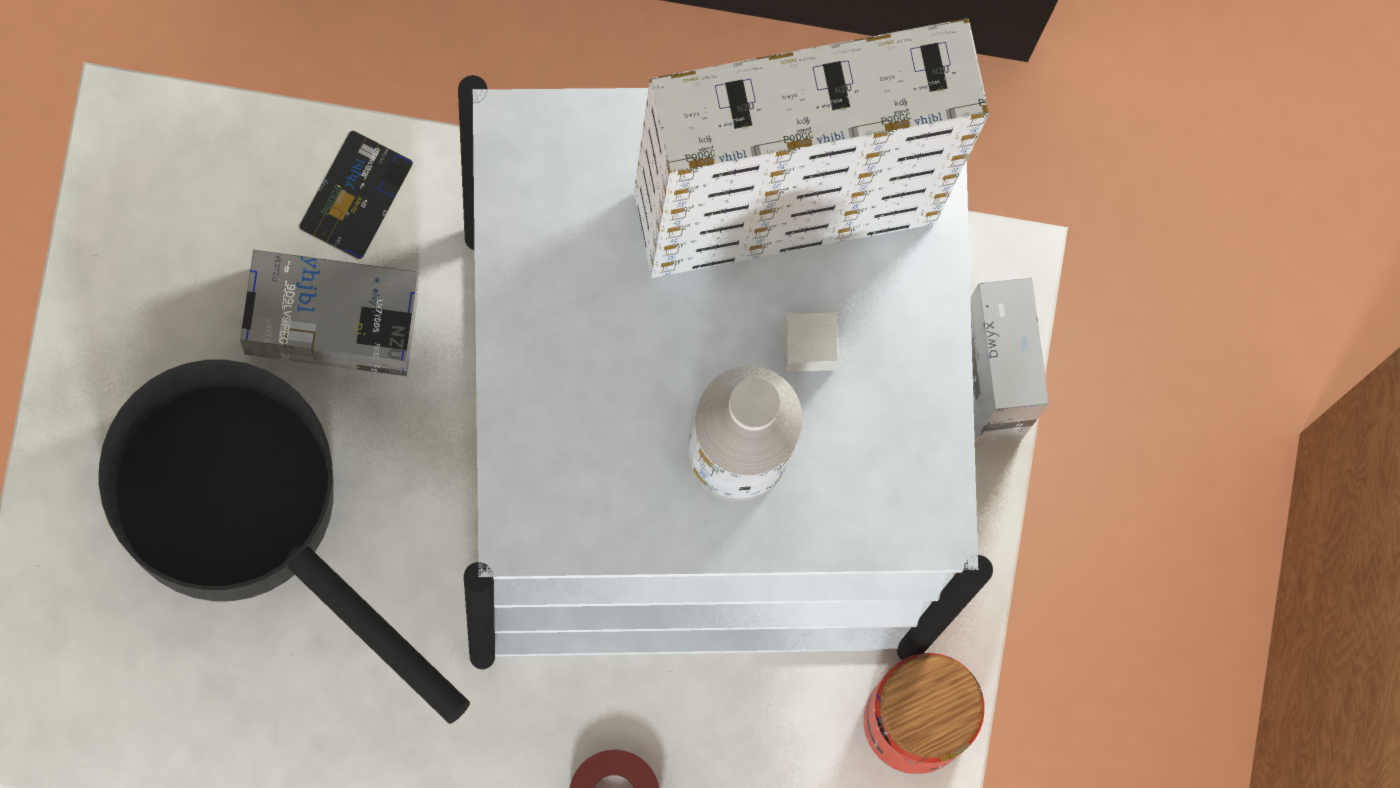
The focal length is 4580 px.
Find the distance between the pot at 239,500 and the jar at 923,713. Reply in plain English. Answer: Measured in 3D, the distance from the pot at 239,500 to the jar at 923,713 is 1.8 feet.
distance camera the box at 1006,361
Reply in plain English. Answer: The depth at the box at 1006,361 is 10.8 feet.
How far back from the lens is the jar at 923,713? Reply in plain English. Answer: The jar at 923,713 appears at a camera distance of 10.8 feet.
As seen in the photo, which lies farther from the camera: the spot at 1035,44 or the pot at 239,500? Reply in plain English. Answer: Checking the spot at 1035,44 against the pot at 239,500, the farther from the camera turns out to be the spot at 1035,44.
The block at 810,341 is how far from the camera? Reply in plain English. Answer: The block at 810,341 sits 9.6 feet from the camera.
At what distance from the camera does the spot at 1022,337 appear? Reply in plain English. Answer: Measured from the camera, the spot at 1022,337 is 10.8 feet away.
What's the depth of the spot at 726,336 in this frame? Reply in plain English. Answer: The distance between the lens and the spot at 726,336 is 9.7 feet.
